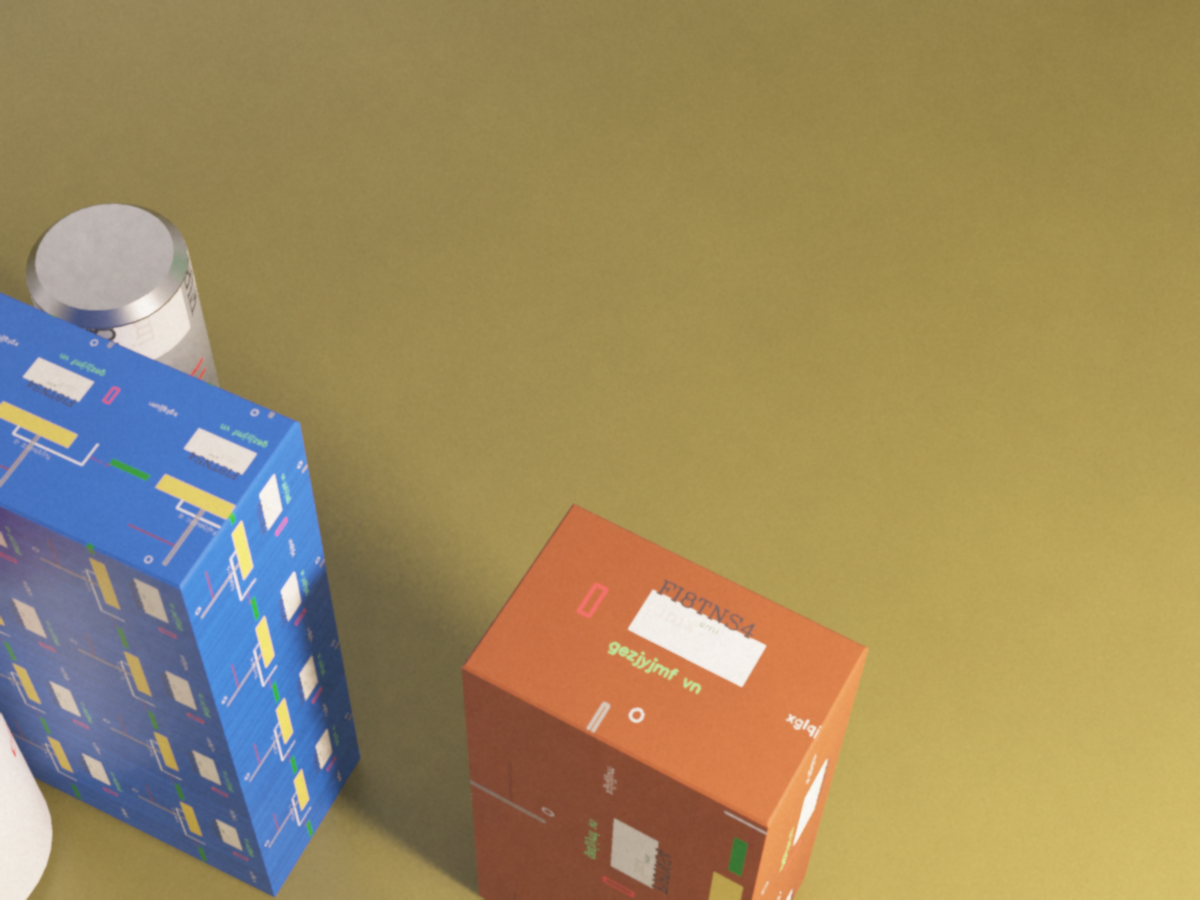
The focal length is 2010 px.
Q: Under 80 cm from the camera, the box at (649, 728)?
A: yes
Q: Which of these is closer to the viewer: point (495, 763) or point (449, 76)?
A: That's point (495, 763).
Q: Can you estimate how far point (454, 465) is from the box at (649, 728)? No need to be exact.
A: Around 26 cm, point to point.
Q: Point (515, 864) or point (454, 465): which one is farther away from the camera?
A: I'd go with point (454, 465).
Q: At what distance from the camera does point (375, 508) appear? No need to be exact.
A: About 77 cm.
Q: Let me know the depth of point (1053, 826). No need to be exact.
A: I'd estimate 70 cm.
